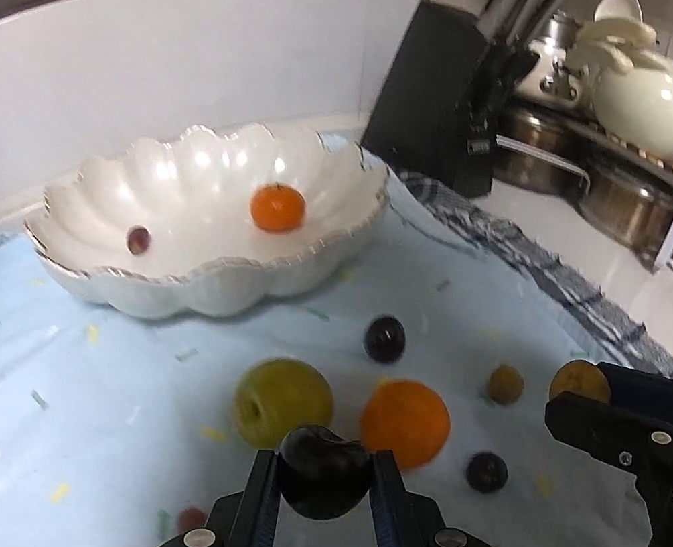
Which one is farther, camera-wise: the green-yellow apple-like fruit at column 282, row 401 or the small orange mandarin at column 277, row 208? small orange mandarin
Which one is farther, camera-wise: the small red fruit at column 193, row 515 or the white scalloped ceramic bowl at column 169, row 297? white scalloped ceramic bowl
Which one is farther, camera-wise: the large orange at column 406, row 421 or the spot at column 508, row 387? spot at column 508, row 387
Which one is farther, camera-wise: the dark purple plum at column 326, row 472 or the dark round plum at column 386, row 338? dark round plum
